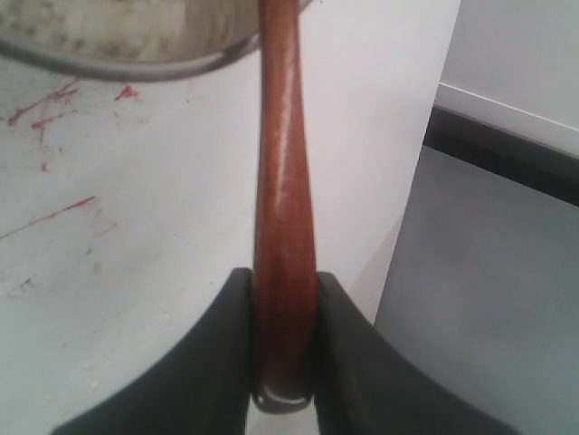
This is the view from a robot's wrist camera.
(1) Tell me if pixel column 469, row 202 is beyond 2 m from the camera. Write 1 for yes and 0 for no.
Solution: 0
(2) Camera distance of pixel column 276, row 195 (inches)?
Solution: It's roughly 4.1 in from the lens.
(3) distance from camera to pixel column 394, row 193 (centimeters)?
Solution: Estimated at 57.4 cm.
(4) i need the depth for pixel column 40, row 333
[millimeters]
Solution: I'd estimate 174 mm.
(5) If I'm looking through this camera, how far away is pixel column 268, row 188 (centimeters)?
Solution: Depth: 10.5 cm.
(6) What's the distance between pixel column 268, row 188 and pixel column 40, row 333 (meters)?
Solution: ~0.127 m
